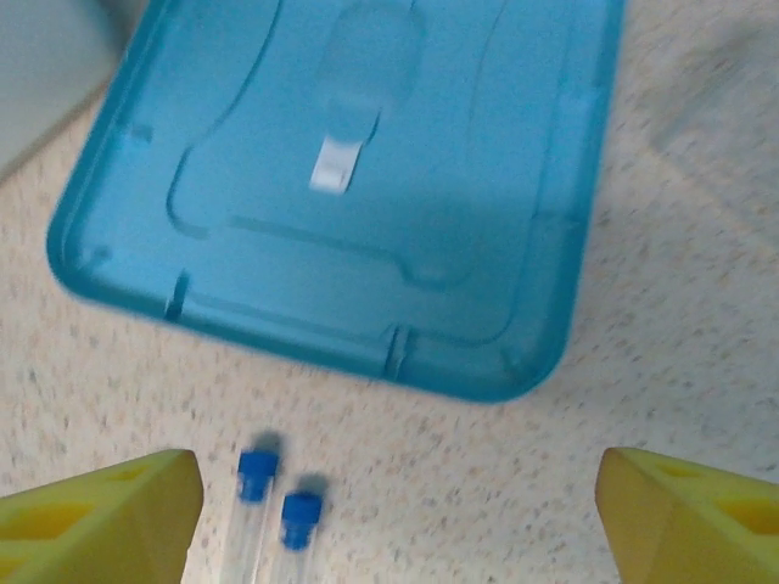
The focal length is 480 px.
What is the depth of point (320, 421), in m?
0.211
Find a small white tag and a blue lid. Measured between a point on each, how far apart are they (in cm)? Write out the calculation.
Small white tag: pixel (331, 164), depth ~ 23.8 cm
Blue lid: pixel (365, 183), depth ~ 23.4 cm
Gap in the image plane ~ 2.0 cm
Depth gap = 23.8 - 23.4 = 0.4 cm
Straight-line distance = sqrt(gap in the image plane**2 + depth gap**2) = sqrt(2.0**2 + 0.4**2) = 2.0 cm
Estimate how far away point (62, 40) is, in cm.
22.4
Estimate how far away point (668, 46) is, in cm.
25.3
